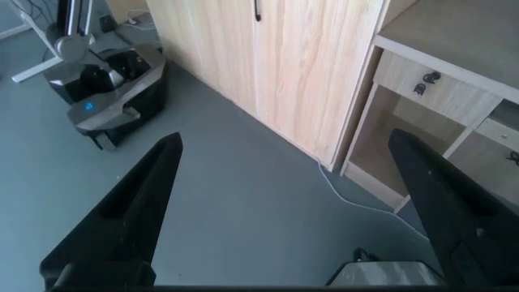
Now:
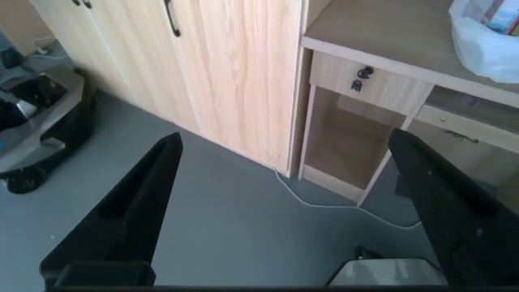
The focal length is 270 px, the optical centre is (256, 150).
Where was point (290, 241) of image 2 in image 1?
[321, 229]
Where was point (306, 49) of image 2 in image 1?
[376, 47]
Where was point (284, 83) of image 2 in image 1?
[347, 77]
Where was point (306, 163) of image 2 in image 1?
[350, 160]
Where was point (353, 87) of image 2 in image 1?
[415, 89]
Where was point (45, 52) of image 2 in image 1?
[135, 22]
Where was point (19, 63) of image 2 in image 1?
[113, 29]
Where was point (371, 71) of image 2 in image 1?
[438, 77]
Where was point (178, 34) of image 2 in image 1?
[259, 19]
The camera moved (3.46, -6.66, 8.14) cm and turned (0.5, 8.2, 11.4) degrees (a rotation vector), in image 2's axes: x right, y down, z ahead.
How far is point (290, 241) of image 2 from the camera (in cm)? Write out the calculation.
Same point in image 1: (321, 229)
Lens distortion: small
Corrected for the turn = (321, 229) rotated by (-0.5, -8.2, -11.4) degrees = (296, 219)
Shift in y = 219 − 241 = -22 px
Pixels from centre = 219 − 150 = 69 px
Depth = (focal length × move down − pixels from centre × move ahead) ÷ shift = (270 × (-6.66) − 69 × 8.14) ÷ (-22) = (-1798.2 − 561.66) ÷ (-22) = -2359.86 ÷ (-22) = 107.3 cm
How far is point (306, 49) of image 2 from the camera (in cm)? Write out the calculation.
Same point in image 1: (376, 47)
Lens distortion: small
Corrected for the turn = (376, 47) rotated by (-0.5, -8.2, -11.4) degrees = (311, 37)
Shift in y = 37 − 49 = -12 px
Pixels from centre = 37 − 150 = -113 px
Depth = (focal length × move down − pixels from centre × move ahead) ÷ shift = (270 × (-6.66) − (-113) × 8.14) ÷ (-12) = (-1798.2 − (-919.82)) ÷ (-12) = -878.38 ÷ (-12) = 73.2 cm
